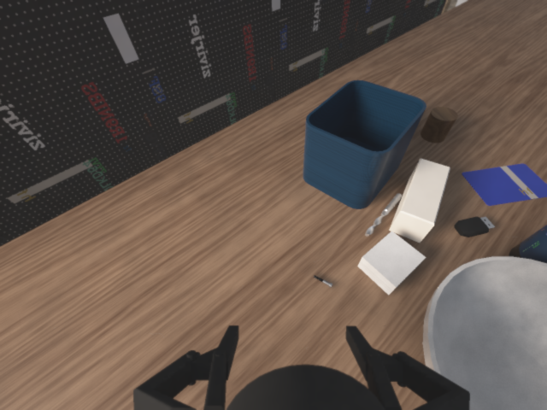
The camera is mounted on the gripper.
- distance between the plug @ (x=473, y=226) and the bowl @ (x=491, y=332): 10.5 cm
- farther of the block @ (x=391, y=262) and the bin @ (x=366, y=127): the bin
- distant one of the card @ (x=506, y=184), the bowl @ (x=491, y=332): the card
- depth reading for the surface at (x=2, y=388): 21.5 cm
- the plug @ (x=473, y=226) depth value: 27.2 cm
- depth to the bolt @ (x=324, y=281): 25.1 cm
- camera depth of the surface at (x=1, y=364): 22.5 cm
